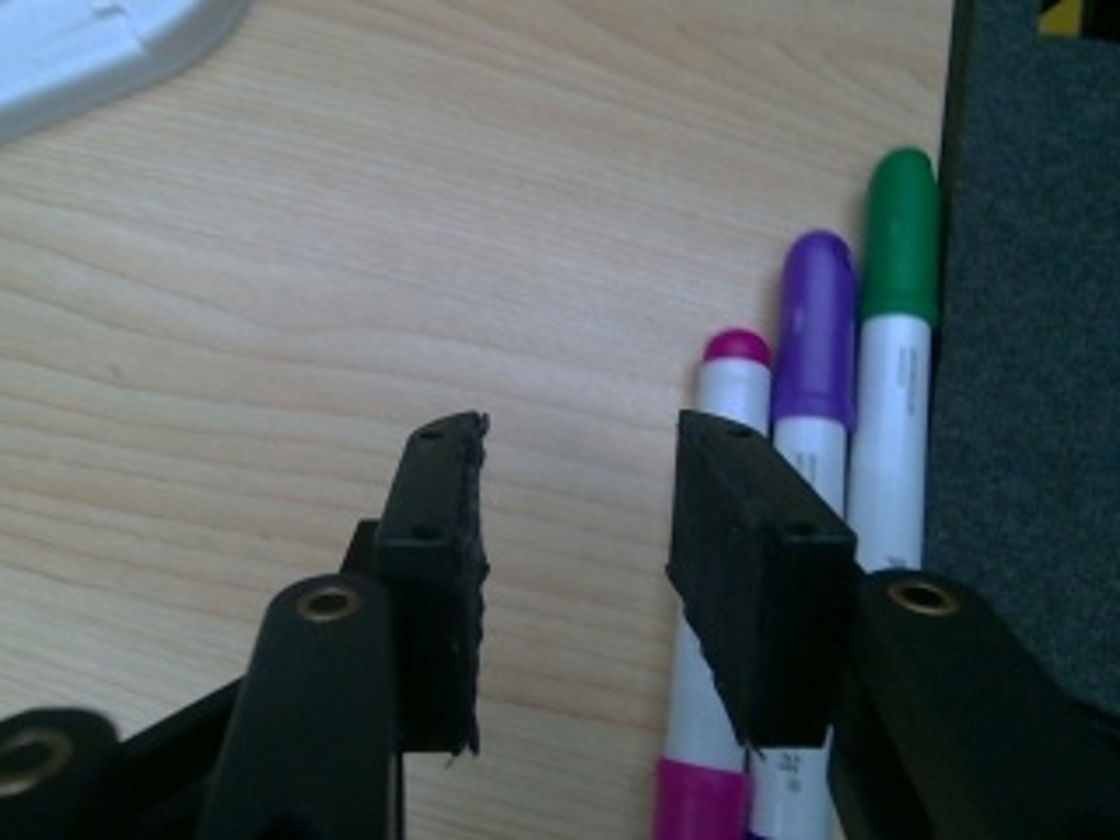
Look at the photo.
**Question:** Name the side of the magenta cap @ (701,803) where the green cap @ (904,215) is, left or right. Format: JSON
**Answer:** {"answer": "right"}

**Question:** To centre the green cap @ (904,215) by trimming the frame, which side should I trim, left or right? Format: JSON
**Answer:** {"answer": "left"}

